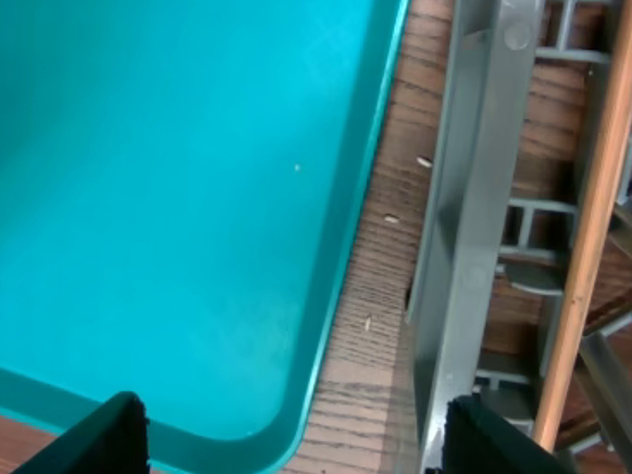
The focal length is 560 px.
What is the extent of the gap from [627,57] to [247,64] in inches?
5.26

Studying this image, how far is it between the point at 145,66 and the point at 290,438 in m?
0.177

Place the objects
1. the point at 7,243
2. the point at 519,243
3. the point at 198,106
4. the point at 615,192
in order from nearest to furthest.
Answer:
1. the point at 615,192
2. the point at 519,243
3. the point at 198,106
4. the point at 7,243

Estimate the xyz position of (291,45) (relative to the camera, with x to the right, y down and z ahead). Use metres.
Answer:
(-0.010, -0.075, 0.218)

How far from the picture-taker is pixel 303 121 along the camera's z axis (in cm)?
22.6

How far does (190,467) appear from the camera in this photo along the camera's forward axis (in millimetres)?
268

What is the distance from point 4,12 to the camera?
234mm

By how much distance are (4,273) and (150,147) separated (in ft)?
0.350

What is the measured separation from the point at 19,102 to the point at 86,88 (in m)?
0.035

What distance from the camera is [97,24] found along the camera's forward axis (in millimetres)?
229

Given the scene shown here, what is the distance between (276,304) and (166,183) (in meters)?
0.073

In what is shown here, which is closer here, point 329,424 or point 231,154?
point 231,154

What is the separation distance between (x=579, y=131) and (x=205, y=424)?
0.213 metres

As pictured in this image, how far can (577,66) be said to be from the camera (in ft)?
0.665

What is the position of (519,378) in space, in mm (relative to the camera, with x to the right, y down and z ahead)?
(80, 56, 225)

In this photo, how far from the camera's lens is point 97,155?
0.806 ft

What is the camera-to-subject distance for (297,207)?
0.236m

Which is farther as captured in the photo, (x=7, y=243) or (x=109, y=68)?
(x=7, y=243)

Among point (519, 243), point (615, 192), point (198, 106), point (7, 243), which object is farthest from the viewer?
point (7, 243)

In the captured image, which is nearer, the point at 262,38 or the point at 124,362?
the point at 262,38

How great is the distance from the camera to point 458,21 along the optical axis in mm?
171

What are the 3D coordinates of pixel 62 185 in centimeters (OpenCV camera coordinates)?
(-11.7, -2.4, 25.3)

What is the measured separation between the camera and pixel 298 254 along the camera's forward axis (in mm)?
243
